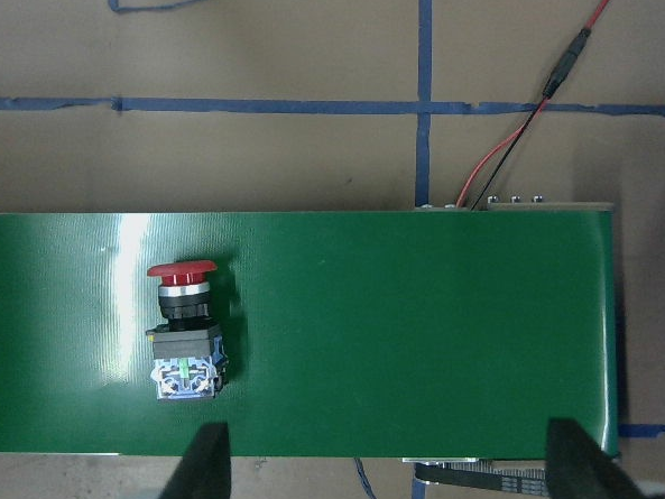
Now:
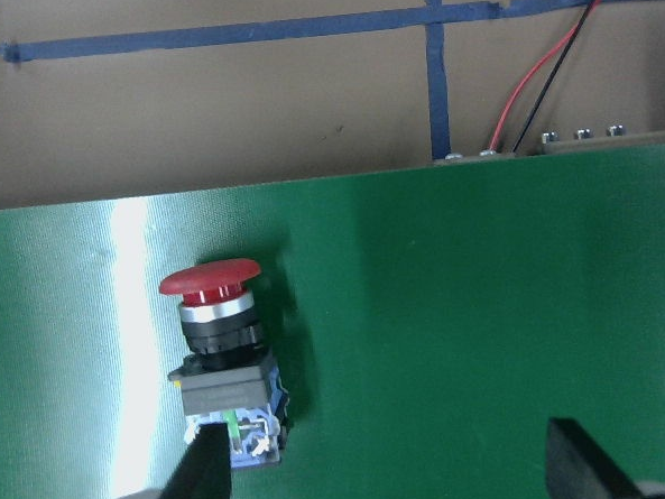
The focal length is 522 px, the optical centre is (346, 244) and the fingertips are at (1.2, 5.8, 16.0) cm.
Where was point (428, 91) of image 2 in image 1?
[416, 160]
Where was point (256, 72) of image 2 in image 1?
[293, 134]
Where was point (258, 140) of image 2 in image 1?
[287, 182]
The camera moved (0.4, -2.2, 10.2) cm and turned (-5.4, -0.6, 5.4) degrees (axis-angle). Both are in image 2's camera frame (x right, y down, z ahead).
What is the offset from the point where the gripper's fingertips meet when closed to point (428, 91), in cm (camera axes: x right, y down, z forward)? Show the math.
In image 1: (416, 160)
Lens distortion: small
With the camera's turn undone = (416, 160) rotated by (5.4, 0.6, -5.4) degrees = (412, 102)
Disparity in x = 412 - 428 = -16 px
Pixels from centre = 412 - 346 = 66 px
Depth = (focal length × move right - pixels from centre × move ahead) / disparity = (522 × 0.4 - 66 × 10.2) / (-16) = (208.8 - 673.2) / (-16) = -464.4 / (-16) = 29.0 cm
Right of the camera = (x - centre x) × depth / focal length = (428 - 346) × 29.0 / 522 = 4.6 cm
Down from the camera = (y - centre y) × depth / focal length = (91 - 244) × 29.0 / 522 = -8.5 cm
From the fingertips = (right, down, depth) - fingertips = (4.6, -8.5, 29.0) - (1.2, 5.8, 16.0) = (3.4, -14.3, 13.0) cm
Between the fingers? no
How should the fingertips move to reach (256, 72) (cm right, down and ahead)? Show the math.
In image 1: (293, 134)
Lens distortion: small
With the camera's turn undone = (293, 134) rotated by (5.4, 0.6, -5.4) degrees = (285, 87)
Disparity in x = 285 - 256 = 29 px
Pixels from centre = 285 - 346 = -61 px
Depth = (focal length × move right - pixels from centre × move ahead) / disparity = (522 × 0.4 - (-61) × 10.2) / 29 = (208.8 - (-622.2)) / 29 = 831 / 29 = 28.7 cm
Right of the camera = (x - centre x) × depth / focal length = (256 - 346) × 28.7 / 522 = -4.9 cm
Down from the camera = (y - centre y) × depth / focal length = (72 - 244) × 28.7 / 522 = -9.5 cm
From the fingertips = (right, down, depth) - fingertips = (-4.9, -9.5, 28.7) - (1.2, 5.8, 16.0) = (-6.1, -15.3, 12.7) cm
Between the fingers? no
